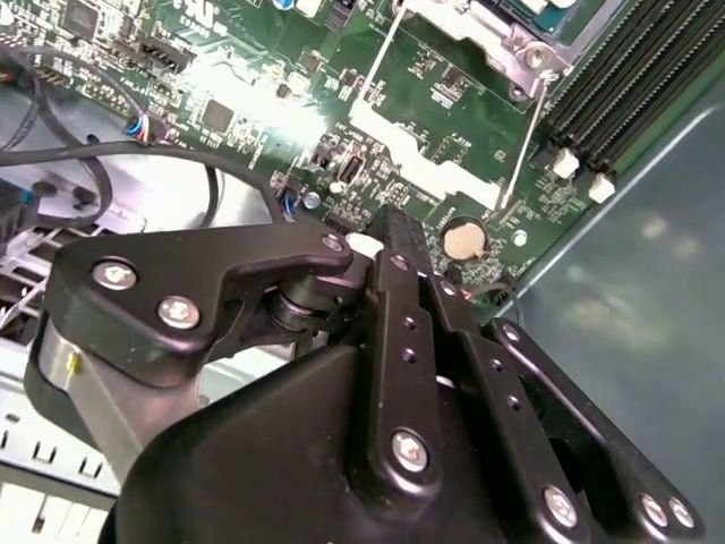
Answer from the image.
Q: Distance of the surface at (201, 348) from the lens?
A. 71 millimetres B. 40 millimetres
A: A. 71 millimetres
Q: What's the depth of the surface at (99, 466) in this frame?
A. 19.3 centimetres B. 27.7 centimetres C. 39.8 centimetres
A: A. 19.3 centimetres
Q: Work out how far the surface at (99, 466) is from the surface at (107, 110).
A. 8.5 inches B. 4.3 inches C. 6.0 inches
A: C. 6.0 inches
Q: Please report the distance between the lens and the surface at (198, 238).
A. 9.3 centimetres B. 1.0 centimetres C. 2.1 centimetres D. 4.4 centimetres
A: A. 9.3 centimetres
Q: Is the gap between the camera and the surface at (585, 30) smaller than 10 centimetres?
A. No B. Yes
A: A. No
